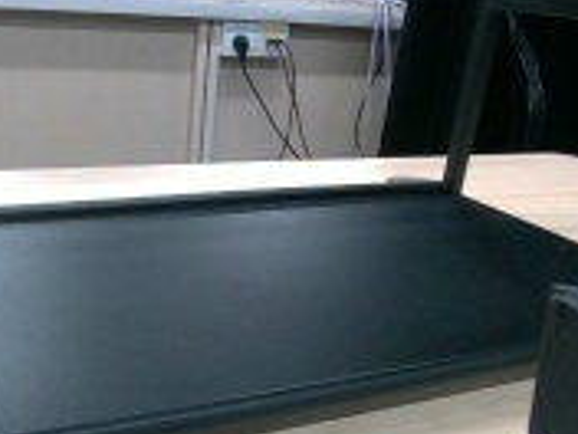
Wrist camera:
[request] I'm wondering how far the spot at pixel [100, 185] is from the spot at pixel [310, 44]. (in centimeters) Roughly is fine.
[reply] 131cm
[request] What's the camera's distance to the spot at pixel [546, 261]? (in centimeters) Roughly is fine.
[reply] 34cm
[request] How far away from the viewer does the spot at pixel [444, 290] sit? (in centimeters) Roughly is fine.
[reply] 29cm
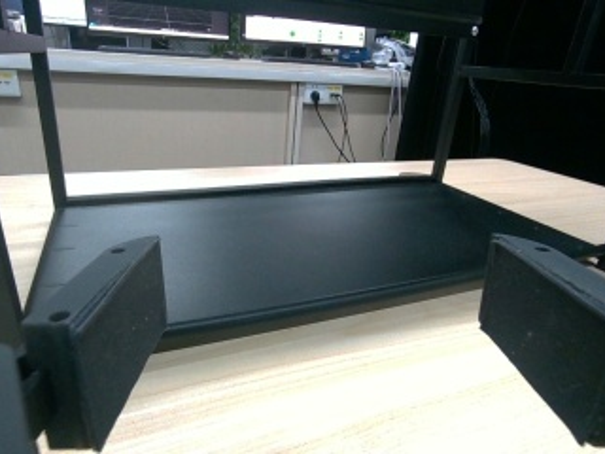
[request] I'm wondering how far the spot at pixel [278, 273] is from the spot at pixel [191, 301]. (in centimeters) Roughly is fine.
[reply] 5cm
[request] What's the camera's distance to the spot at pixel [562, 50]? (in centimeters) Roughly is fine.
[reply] 112cm
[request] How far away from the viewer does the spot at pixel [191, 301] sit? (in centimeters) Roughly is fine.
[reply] 19cm
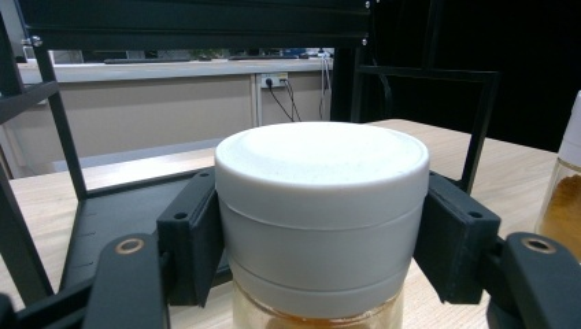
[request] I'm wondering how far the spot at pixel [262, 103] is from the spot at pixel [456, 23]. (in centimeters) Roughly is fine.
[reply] 95cm
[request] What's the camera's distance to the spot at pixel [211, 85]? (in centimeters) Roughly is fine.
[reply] 147cm
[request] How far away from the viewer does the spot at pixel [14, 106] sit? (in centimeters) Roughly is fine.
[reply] 14cm
